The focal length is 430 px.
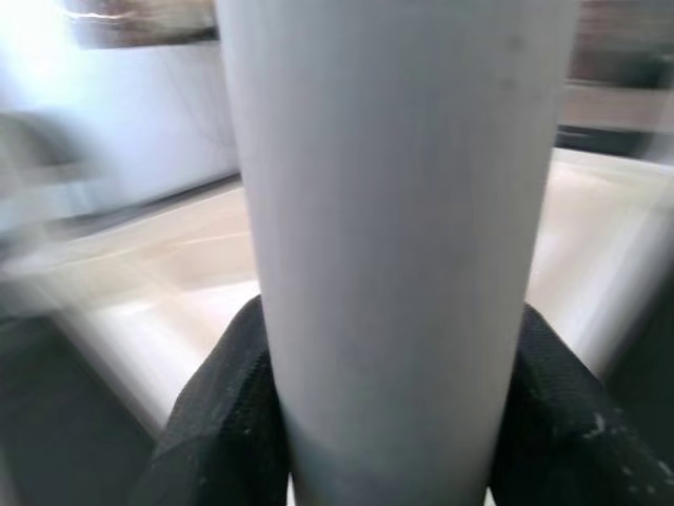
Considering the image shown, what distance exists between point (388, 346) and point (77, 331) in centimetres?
28.7

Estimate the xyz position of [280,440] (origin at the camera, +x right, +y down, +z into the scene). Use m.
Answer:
(-0.008, 0.028, 0.063)

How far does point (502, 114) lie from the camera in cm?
4.8

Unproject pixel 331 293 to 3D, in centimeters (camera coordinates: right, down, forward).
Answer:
(-0.1, 0.6, 5.2)

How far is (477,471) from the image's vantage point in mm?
62

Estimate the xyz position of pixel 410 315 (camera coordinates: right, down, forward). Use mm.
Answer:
(9, 8, 51)

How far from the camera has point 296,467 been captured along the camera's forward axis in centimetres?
6.4

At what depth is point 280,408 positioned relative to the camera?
0.205 ft

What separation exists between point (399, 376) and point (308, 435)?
0.017m

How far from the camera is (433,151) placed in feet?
0.157

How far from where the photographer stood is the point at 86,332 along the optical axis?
0.893 feet

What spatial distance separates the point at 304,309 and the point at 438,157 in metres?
0.024

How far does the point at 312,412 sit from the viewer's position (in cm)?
5.7

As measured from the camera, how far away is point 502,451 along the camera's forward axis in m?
0.063

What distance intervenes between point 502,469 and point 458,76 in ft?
0.183

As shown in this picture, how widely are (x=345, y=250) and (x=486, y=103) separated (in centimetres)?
2.3

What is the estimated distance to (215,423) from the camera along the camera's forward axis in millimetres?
55
